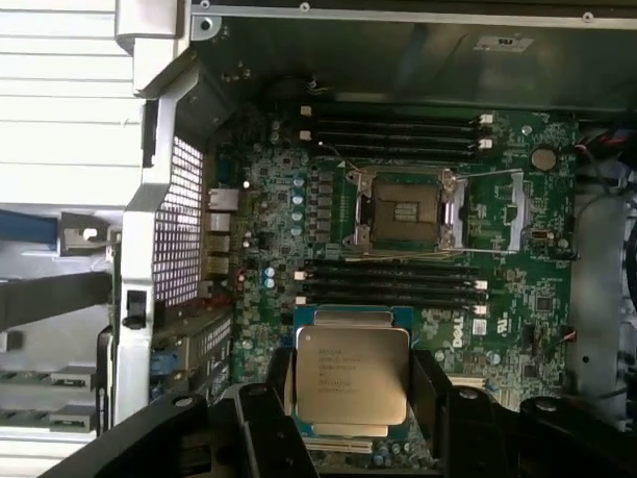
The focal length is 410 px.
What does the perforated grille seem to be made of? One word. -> Metal
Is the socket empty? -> Yes, it's empty.
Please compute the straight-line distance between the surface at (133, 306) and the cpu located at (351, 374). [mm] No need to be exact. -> 126
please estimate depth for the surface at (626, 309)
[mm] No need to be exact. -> 348
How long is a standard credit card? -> About 8.6 cm
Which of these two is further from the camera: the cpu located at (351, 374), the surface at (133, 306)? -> surface at (133, 306)
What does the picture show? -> A black gripper holds a processor over a green Dell motherboard inside an open computer case.
